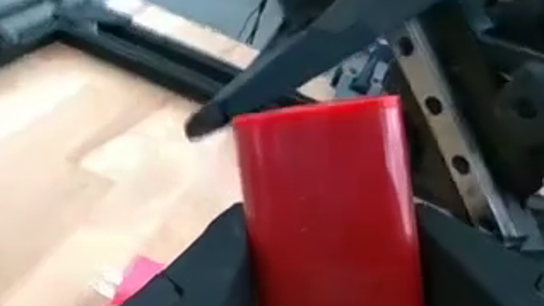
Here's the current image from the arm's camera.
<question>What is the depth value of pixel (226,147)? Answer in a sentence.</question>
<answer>Seen from the camera, pixel (226,147) lies at a depth of 49.7 centimeters.</answer>
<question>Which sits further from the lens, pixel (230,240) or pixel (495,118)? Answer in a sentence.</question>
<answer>Of the two, pixel (495,118) and pixel (230,240), the farther is pixel (495,118).</answer>
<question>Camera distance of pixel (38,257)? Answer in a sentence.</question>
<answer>Pixel (38,257) appears at a camera distance of 33.7 centimeters.</answer>
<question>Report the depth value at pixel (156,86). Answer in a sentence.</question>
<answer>The depth of pixel (156,86) is 54.1 centimeters.</answer>
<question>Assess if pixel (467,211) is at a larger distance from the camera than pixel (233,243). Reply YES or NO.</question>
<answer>YES</answer>
